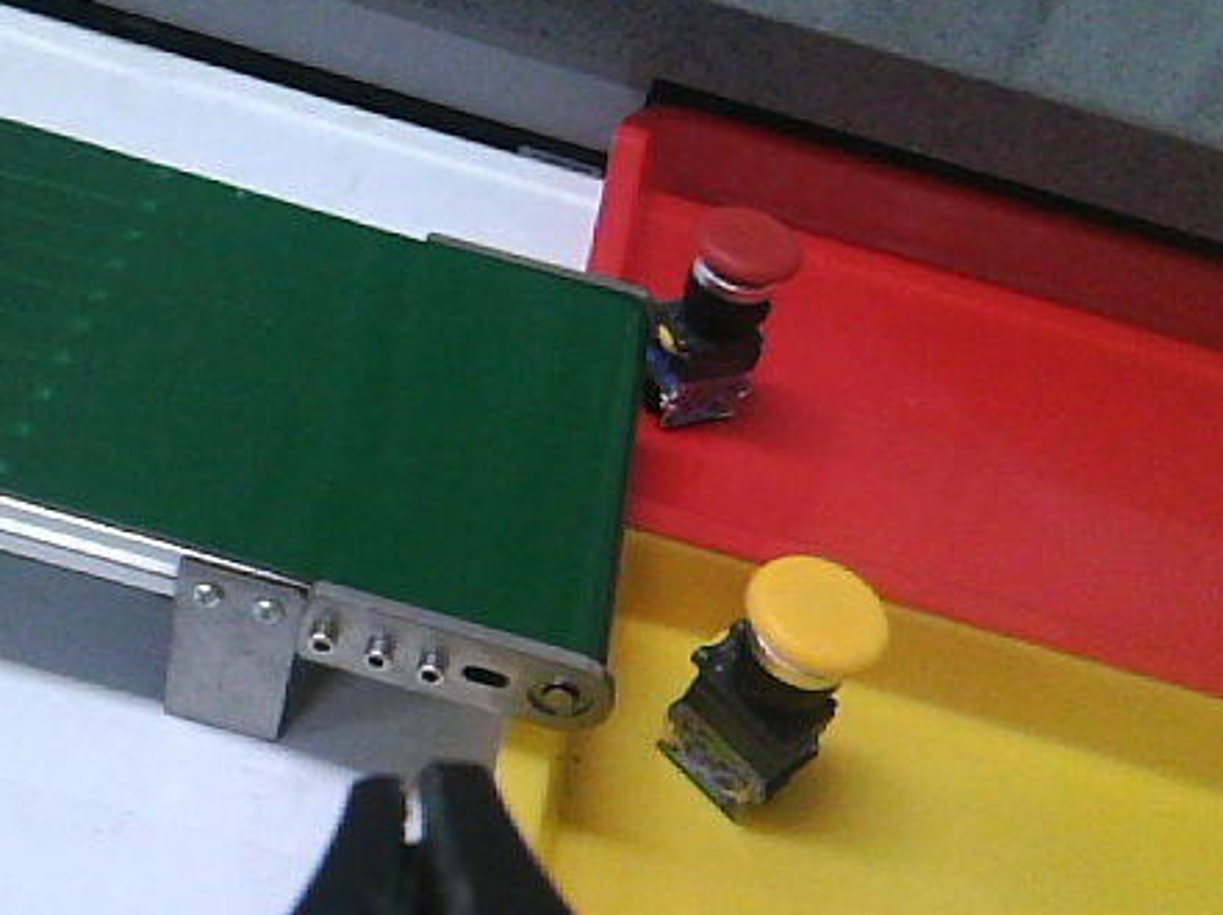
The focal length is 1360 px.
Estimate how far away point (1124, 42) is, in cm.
57.7
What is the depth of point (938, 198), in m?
0.579
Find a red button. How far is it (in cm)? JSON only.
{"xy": [750, 248], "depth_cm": 46.1}
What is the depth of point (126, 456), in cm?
35.7
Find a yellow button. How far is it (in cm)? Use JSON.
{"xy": [819, 619], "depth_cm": 35.3}
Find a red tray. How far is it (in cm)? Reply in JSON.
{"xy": [1027, 411], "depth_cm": 55.0}
